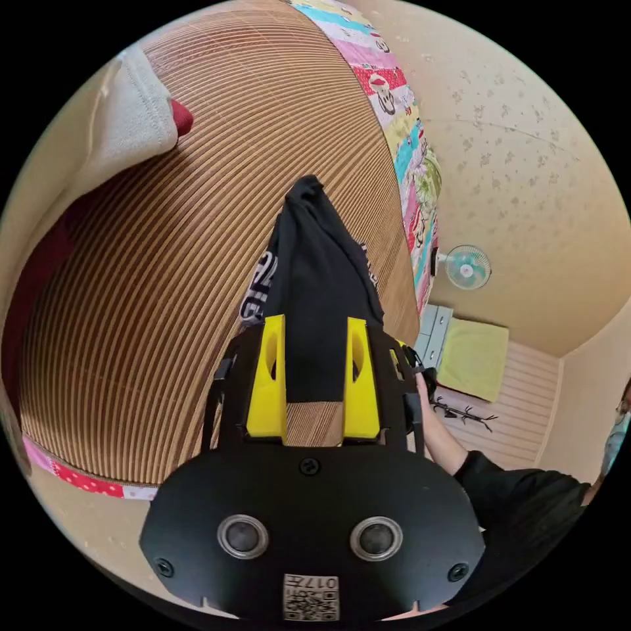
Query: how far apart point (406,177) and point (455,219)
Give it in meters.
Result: 0.802m.
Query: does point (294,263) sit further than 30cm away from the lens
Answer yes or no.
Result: No.
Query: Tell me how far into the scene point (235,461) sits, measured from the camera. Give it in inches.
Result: 1.8in.
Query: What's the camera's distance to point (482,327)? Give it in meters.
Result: 1.634m.
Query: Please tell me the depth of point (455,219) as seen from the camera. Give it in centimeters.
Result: 100.0cm.
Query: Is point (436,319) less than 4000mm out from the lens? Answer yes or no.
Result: Yes.
